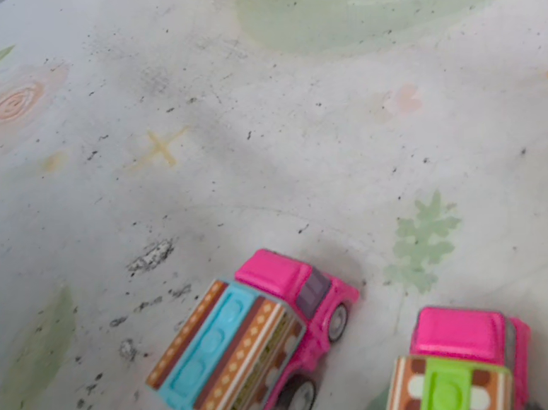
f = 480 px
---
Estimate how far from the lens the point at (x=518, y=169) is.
Around 14.6 centimeters.
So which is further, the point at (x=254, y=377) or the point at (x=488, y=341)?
The point at (x=254, y=377).
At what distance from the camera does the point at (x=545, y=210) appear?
Around 13.4 centimeters.
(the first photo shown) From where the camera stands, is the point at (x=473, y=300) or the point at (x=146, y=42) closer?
The point at (x=473, y=300).
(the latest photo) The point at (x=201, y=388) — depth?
Around 12.0 centimeters.
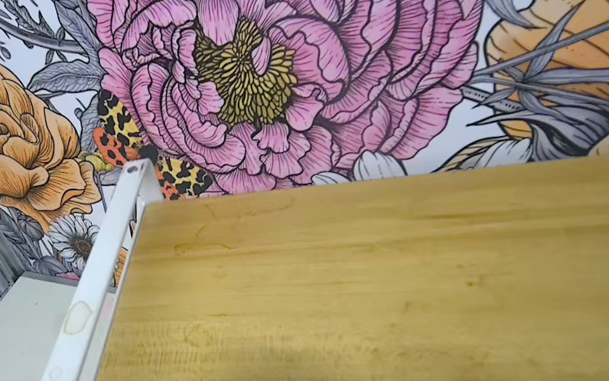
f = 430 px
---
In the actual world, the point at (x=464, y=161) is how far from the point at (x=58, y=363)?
Around 38.6 centimeters.
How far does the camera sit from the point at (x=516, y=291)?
Around 16.2 centimeters.
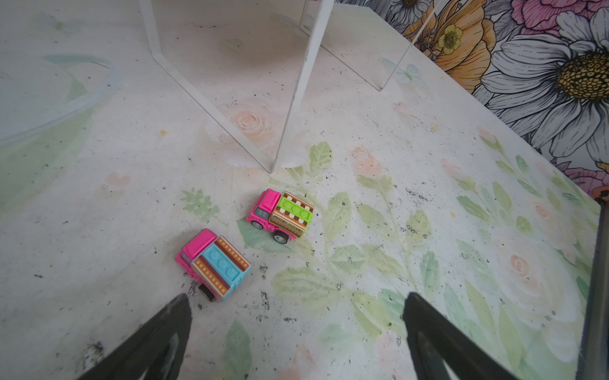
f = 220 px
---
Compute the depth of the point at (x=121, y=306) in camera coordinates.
Around 13.6 centimeters.
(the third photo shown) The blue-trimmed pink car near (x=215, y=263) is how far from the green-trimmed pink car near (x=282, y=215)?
Around 5.6 centimeters.
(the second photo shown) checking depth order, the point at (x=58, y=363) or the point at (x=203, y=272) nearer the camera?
The point at (x=58, y=363).
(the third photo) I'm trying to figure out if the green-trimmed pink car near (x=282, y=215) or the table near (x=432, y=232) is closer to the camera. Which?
The green-trimmed pink car.
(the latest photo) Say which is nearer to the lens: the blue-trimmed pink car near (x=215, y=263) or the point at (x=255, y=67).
The blue-trimmed pink car near (x=215, y=263).
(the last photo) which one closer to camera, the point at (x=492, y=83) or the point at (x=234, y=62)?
The point at (x=234, y=62).
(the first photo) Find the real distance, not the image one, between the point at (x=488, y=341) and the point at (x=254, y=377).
Around 5.5 centimeters.
